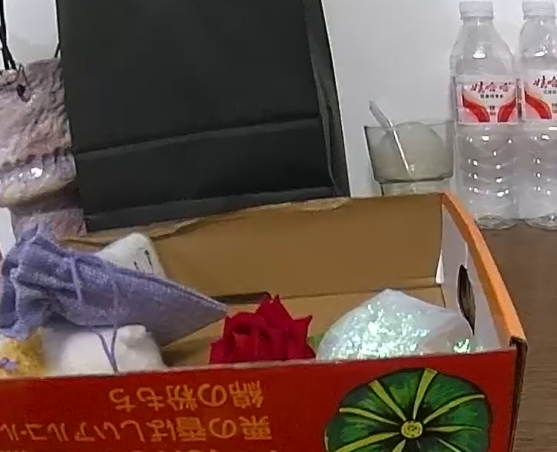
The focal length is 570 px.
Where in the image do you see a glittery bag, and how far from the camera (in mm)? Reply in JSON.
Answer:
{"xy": [394, 326], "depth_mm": 225}

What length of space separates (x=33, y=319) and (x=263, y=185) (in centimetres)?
28.1

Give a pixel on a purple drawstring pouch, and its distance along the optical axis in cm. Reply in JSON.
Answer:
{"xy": [90, 296], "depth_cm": 27.2}

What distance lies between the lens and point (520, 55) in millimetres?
491

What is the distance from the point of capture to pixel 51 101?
56.7 centimetres

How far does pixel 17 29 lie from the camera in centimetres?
65.1

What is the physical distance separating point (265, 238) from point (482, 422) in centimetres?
25.2

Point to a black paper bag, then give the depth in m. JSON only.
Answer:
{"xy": [196, 86], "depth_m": 0.502}

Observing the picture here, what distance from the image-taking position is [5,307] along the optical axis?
0.261m

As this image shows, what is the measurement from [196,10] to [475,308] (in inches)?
14.48

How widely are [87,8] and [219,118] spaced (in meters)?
0.182

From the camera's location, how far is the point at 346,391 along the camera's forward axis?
180 millimetres

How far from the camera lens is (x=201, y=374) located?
186 mm

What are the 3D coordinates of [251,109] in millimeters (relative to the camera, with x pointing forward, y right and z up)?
(492, -24, 104)

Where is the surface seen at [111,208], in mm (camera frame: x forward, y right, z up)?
(551, -166, 22)

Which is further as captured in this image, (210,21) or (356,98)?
(356,98)

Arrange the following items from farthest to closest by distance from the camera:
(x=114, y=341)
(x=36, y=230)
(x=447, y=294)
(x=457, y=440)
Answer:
(x=447, y=294), (x=114, y=341), (x=36, y=230), (x=457, y=440)

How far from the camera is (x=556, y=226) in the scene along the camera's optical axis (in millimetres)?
509

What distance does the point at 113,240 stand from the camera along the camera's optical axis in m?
0.427
